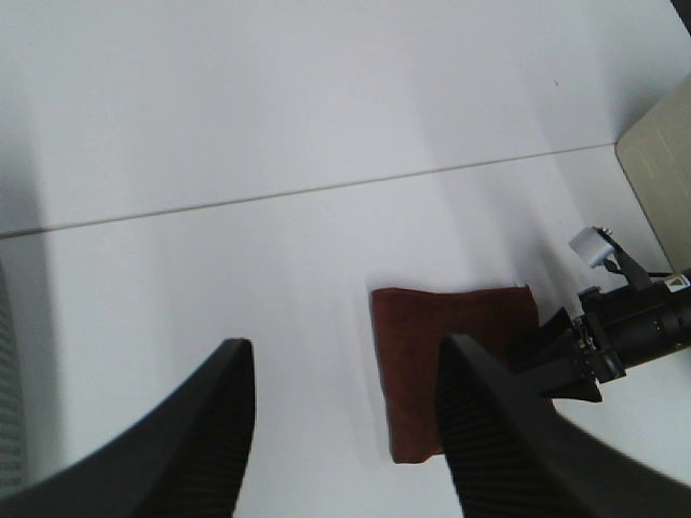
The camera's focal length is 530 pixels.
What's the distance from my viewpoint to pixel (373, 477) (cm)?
~47.2 cm
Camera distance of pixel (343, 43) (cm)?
~64.4 cm
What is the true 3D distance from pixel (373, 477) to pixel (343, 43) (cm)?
~47.7 cm
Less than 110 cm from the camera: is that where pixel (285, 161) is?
Yes
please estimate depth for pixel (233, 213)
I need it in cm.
~53.5 cm
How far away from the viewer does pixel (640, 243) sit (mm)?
~625 mm
